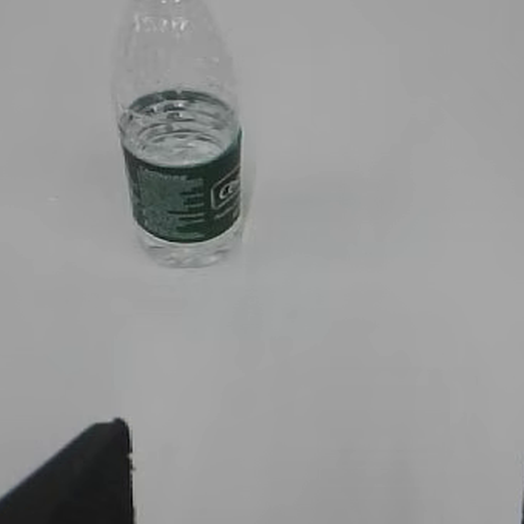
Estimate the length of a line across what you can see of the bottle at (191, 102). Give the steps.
Physical size ≈ 5.5 cm
Endpoints: (116, 112), (234, 97)
Size in pixels = sqrt((234 - 116)^2 + (112 - 97)^2) = 119 px
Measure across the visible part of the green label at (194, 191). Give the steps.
Physical size ≈ 5.6 cm
Endpoints: (131, 199), (239, 186)
Size in pixels = sqrt((239 - 131)^2 + (199 - 186)^2) = 109 px
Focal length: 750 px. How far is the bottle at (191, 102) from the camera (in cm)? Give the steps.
Distance from the camera = focal length * physical size / size in pixels = 750 * 5.5 / 119 = 34.7 cm
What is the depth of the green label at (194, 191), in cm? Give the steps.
Distance from the camera = focal length * physical size / size in pixels = 750 * 5.6 / 109 = 38.5 cm
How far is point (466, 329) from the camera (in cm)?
41.5
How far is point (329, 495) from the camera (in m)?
0.35
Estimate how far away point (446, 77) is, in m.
0.55
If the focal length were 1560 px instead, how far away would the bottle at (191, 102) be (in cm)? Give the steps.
Distance from the camera = focal length * physical size / size in pixels = 1560 * 5.5 / 119 = 72.1 cm
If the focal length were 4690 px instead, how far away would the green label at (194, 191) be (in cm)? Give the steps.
Distance from the camera = focal length * physical size / size in pixels = 4690 * 5.6 / 109 = 241.0 cm
